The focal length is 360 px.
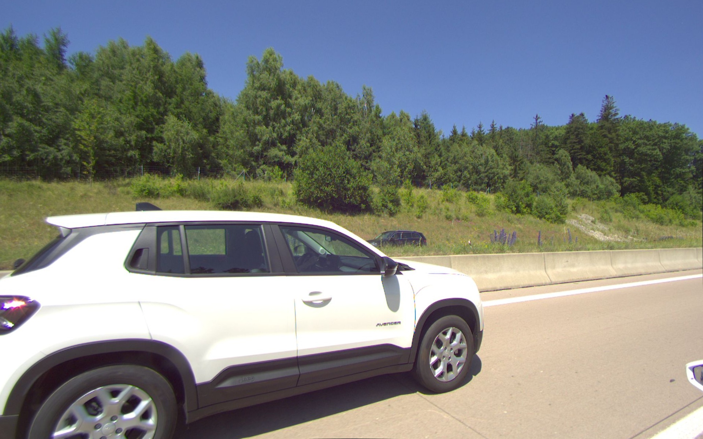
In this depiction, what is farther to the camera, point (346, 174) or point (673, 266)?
point (346, 174)

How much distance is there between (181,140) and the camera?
37.8m

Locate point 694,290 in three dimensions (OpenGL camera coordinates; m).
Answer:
(8.13, -1.57, -8.62)

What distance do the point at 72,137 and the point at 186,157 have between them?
932cm

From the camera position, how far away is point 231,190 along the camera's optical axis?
32576mm

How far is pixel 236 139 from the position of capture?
42.8 m

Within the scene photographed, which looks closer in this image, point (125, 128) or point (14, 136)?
point (14, 136)

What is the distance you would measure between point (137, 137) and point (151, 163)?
166 inches

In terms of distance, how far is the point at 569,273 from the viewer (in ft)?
33.7

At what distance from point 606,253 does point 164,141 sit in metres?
38.7

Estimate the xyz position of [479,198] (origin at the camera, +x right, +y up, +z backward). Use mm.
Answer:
(18564, 3432, -53557)

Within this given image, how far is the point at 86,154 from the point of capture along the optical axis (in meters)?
32.3

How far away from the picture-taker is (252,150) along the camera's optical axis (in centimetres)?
4727

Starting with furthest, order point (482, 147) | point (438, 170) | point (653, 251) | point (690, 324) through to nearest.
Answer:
point (482, 147) → point (438, 170) → point (653, 251) → point (690, 324)

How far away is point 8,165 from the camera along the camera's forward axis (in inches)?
1247

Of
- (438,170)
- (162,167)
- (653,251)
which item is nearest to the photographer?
(653,251)

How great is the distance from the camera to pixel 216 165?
1722 inches

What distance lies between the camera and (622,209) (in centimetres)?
7581

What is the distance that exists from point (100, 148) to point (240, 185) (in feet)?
50.5

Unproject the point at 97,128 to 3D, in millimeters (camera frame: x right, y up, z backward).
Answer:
(-22779, 8008, -31965)

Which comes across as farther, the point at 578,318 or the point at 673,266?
the point at 673,266

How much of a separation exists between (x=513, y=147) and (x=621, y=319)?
7735 centimetres

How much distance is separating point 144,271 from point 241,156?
43.3 meters
